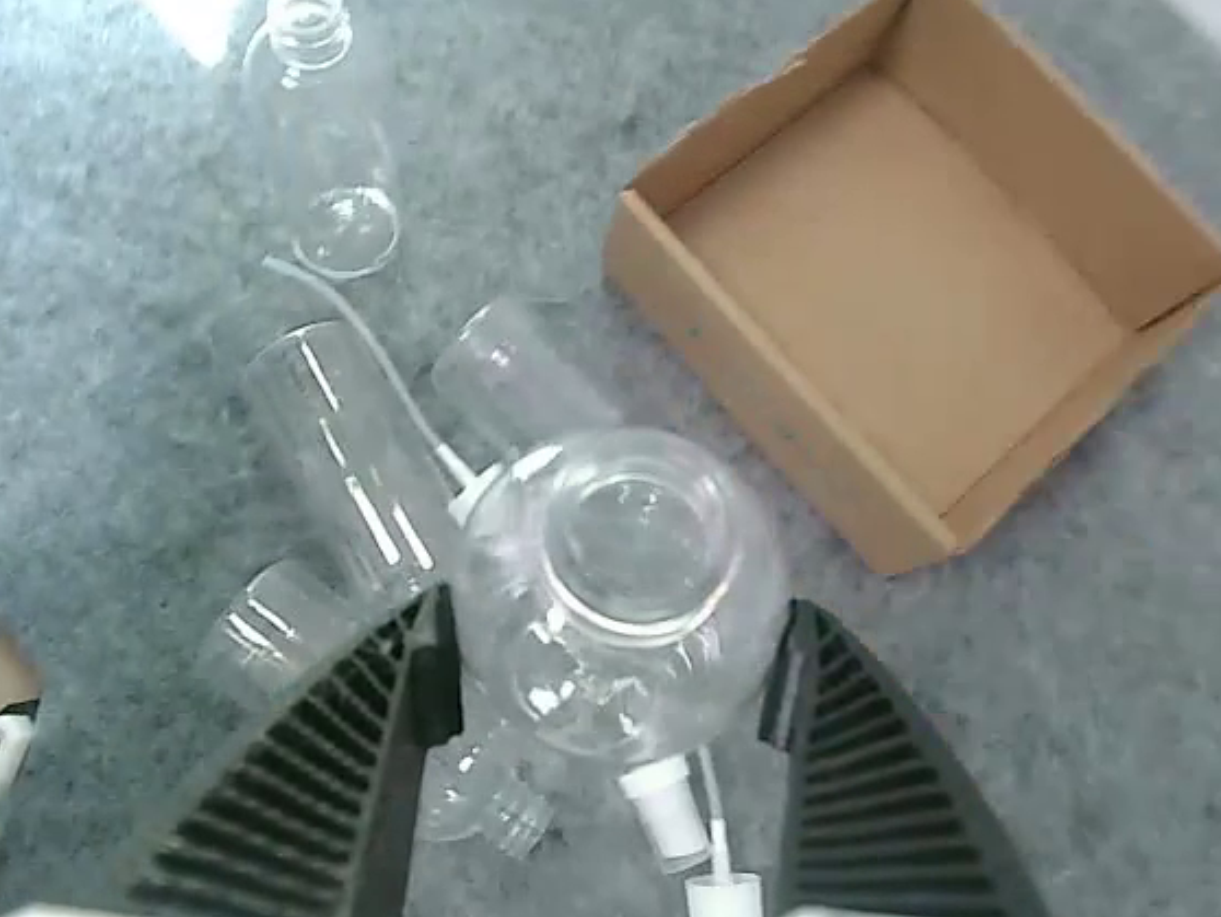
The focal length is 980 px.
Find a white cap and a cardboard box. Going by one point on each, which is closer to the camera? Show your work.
White cap: pixel (657, 786), depth ~ 30.4 cm
Cardboard box: pixel (904, 254), depth ~ 38.5 cm
Compare the depths: 30.4 < 38.5
Closer: white cap
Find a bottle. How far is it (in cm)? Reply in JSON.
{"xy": [307, 75], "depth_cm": 27.4}
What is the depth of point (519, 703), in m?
0.128
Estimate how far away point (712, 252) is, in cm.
37.5
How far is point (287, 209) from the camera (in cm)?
36.3
